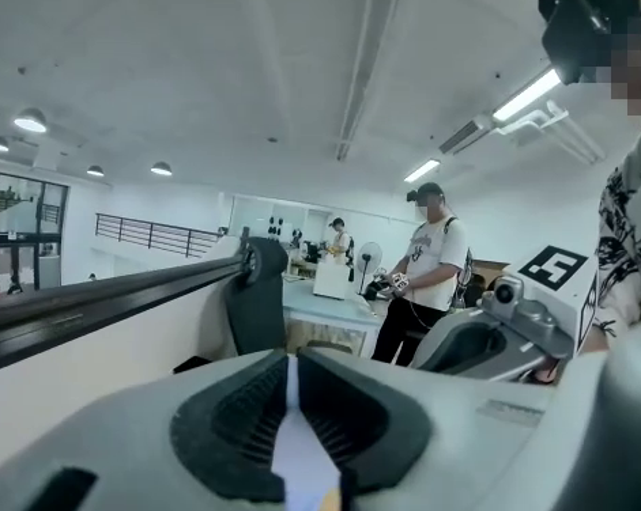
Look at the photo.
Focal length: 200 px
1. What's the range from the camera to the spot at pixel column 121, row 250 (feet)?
14.4ft
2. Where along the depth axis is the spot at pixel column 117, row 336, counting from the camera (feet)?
0.7ft
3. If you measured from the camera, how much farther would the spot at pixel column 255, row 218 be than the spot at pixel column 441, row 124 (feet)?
7.4ft
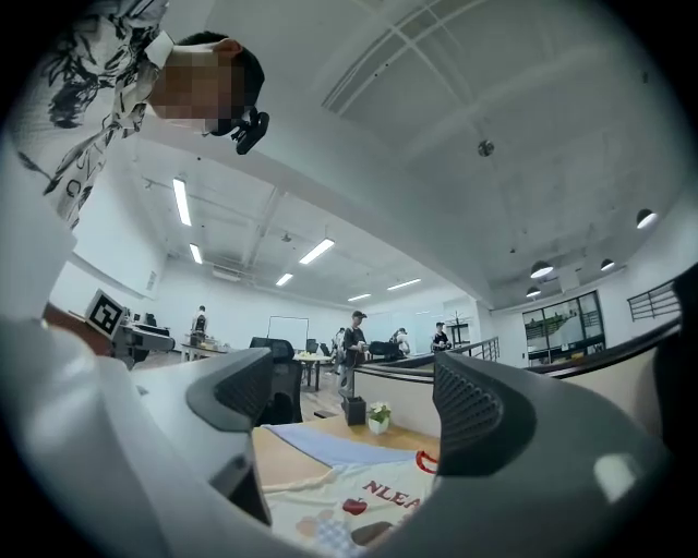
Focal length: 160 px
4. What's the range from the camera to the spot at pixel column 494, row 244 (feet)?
11.4ft
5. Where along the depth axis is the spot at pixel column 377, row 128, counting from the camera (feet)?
5.6ft
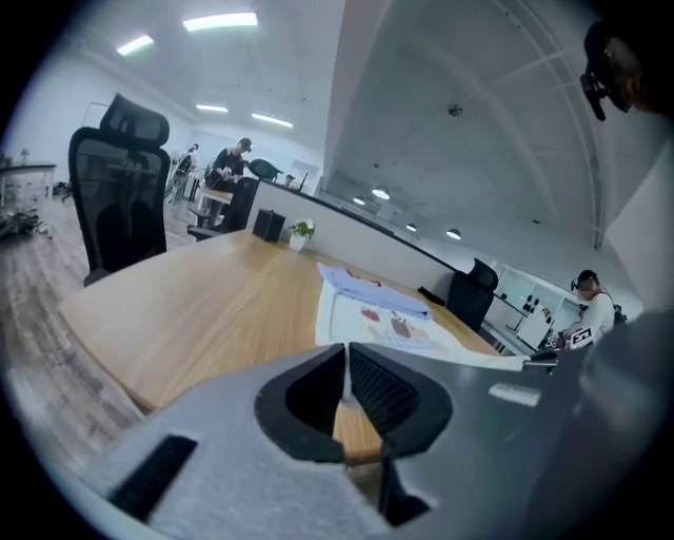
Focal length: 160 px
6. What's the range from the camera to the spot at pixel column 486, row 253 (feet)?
15.1ft
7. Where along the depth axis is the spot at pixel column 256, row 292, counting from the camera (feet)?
1.0ft
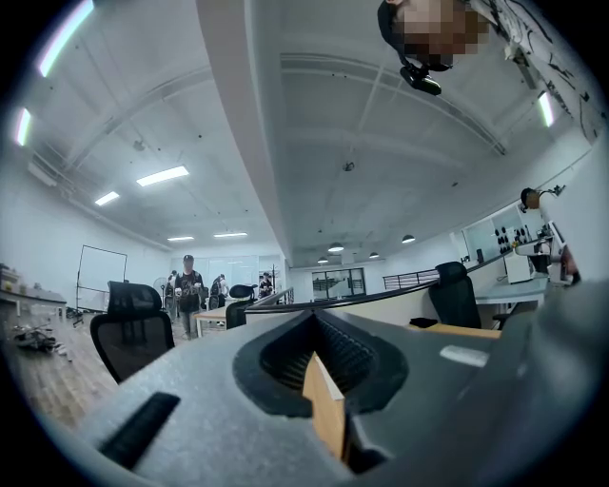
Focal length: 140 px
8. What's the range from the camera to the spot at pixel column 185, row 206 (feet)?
11.8ft
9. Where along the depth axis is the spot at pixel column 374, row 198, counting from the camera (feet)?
13.7ft
